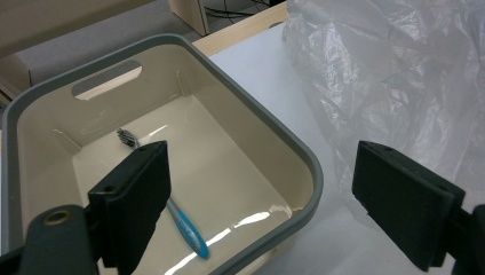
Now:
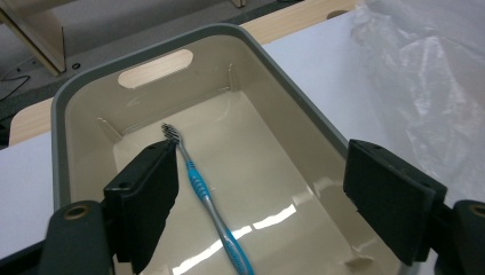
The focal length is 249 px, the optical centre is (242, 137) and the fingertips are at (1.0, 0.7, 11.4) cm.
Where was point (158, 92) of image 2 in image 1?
[112, 101]
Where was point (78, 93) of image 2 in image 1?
[31, 106]
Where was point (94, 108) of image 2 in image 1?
[49, 120]
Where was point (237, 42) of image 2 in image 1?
[180, 50]
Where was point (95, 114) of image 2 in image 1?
[50, 126]
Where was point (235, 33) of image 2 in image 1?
[176, 42]
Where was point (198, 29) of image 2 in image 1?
[143, 40]
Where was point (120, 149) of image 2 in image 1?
[80, 160]
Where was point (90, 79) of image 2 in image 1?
[43, 93]
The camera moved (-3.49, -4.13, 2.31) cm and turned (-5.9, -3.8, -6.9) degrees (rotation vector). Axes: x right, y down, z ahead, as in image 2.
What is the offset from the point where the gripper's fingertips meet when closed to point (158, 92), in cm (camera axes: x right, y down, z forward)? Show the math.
Match in image 1: (112, 101)
Lens distortion: small
With the camera's turn undone = (112, 101) rotated by (5.9, 3.8, 6.9) degrees = (136, 62)
Disparity in y = 62 - 92 = -30 px
Pixels from centre = 62 - 137 = -75 px
Depth = (focal length * move down - pixels from centre * move ahead) / disparity = (249 * (-4.13) - (-75) * 2.31) / (-30) = (-1028.37 - (-173.25)) / (-30) = -855.12 / (-30) = 28.5 cm
Right of the camera = (x - centre x) * depth / focal length = (158 - 242) * 28.5 / 249 = -9.6 cm
Down from the camera = (y - centre y) * depth / focal length = (92 - 137) * 28.5 / 249 = -5.2 cm
From the fingertips = (right, down, depth) - fingertips = (-9.6, -5.2, 28.5) - (1.0, 0.7, 11.4) = (-10.6, -5.9, 17.1) cm
Between the fingers? no
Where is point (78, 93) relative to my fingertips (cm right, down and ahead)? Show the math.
Match in image 1: (31, 106)
Lens distortion: small
With the camera's turn undone = (31, 106) rotated by (5.9, 3.8, 6.9) degrees = (60, 58)
Disparity in y = 58 - 93 = -35 px
Pixels from centre = 58 - 137 = -79 px
Depth = (focal length * move down - pixels from centre * move ahead) / disparity = (249 * (-4.13) - (-79) * 2.31) / (-35) = (-1028.37 - (-182.49)) / (-35) = -845.88 / (-35) = 24.2 cm
Right of the camera: about -16.1 cm
Down from the camera: about -4.4 cm
From the fingertips = (right, down, depth) - fingertips = (-16.1, -4.4, 24.2) - (1.0, 0.7, 11.4) = (-17.1, -5.1, 12.8) cm
Between the fingers? no
